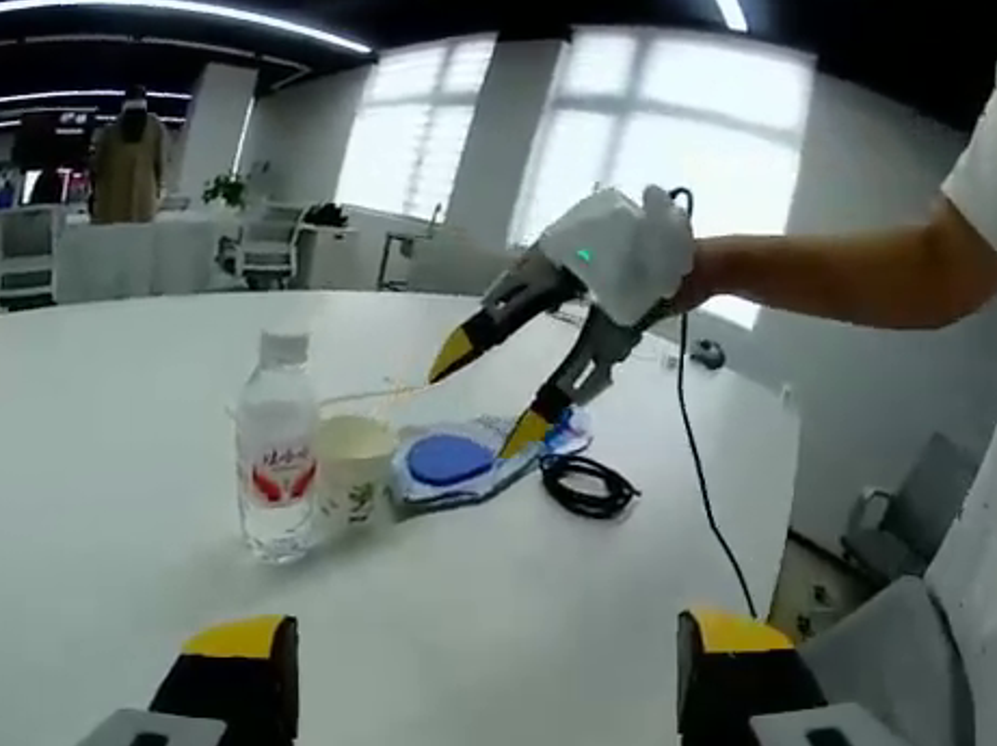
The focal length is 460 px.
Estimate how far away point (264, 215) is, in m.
2.836
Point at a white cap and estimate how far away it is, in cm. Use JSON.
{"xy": [282, 349], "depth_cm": 25.1}
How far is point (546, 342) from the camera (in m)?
1.199
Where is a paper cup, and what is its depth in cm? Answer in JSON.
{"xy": [357, 446], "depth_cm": 34.6}
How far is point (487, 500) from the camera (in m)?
0.466
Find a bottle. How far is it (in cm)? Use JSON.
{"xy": [275, 411], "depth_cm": 26.1}
